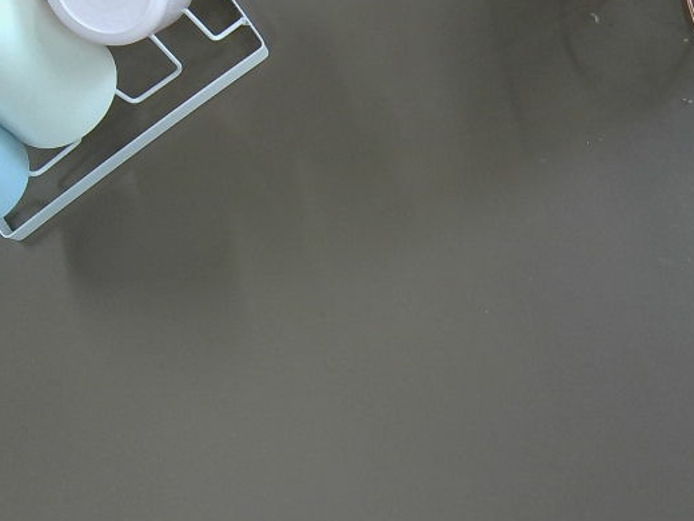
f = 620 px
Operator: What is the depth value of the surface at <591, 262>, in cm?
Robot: Approximately 40.4 centimeters.
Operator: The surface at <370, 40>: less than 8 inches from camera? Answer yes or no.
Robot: No.
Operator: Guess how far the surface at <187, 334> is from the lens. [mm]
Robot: It's roughly 427 millimeters from the lens.
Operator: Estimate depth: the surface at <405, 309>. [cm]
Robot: Close to 41.3 centimeters.
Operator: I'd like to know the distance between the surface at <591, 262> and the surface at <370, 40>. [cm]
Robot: approx 21.3 centimeters
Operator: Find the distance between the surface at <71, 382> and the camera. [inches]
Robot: It's 17.0 inches away.
